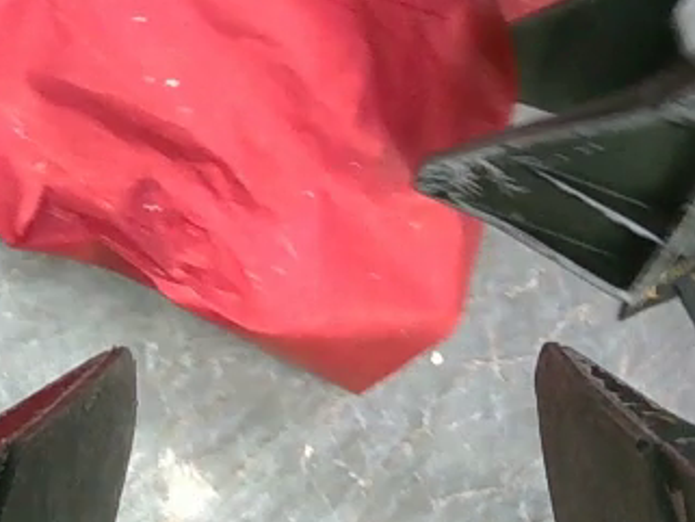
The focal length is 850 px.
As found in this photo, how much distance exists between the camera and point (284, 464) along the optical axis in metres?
0.361

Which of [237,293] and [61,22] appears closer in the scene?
[61,22]

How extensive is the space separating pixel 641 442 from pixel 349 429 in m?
0.300

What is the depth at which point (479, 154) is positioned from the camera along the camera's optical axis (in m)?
0.265

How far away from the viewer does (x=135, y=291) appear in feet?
1.002

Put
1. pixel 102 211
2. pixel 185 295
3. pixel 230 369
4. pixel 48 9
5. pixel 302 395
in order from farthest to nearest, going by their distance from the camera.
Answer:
pixel 302 395 > pixel 230 369 > pixel 185 295 > pixel 102 211 > pixel 48 9

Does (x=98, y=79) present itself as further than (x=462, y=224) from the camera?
No

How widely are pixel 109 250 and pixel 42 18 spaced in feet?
0.249

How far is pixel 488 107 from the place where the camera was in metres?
0.324

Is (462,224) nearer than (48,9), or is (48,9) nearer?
(48,9)

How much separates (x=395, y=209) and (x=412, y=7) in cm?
7.3

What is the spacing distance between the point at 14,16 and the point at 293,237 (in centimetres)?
11.4

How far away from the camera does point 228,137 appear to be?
0.268m

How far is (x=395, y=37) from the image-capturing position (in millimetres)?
297

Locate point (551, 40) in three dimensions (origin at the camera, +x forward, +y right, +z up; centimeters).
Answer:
(33.2, 8.0, 8.7)

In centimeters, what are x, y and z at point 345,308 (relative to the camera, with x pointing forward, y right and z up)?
(31.3, -0.1, -1.8)

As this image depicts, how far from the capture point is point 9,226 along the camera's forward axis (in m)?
0.249

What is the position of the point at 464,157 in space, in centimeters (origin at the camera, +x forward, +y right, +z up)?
(26.6, 3.7, 3.3)

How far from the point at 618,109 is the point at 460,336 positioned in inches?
8.85

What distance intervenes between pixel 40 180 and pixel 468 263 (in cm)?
18.2

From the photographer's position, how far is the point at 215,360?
0.333 meters

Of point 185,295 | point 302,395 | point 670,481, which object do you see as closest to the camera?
point 670,481

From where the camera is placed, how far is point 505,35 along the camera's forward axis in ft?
1.074
